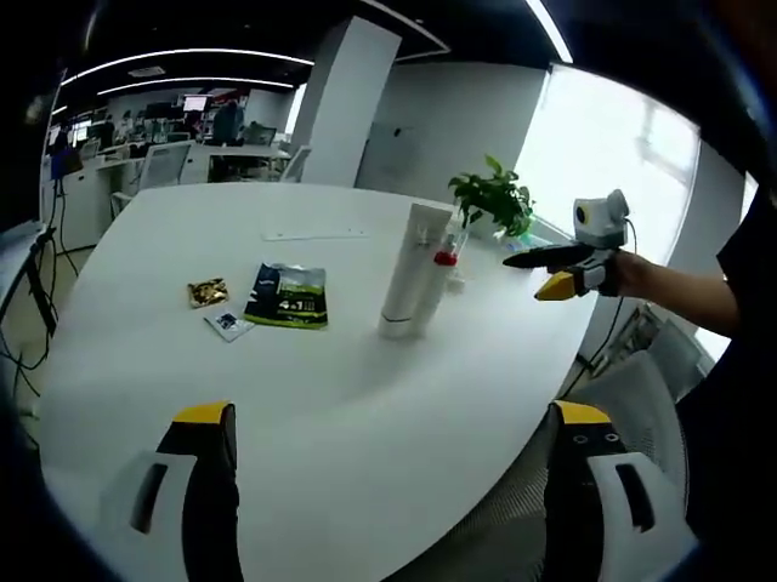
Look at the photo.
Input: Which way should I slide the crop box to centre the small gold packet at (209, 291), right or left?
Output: left
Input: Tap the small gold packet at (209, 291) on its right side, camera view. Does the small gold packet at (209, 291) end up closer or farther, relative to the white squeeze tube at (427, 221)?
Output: farther
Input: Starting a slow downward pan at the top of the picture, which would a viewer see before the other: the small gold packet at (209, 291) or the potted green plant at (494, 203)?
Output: the potted green plant
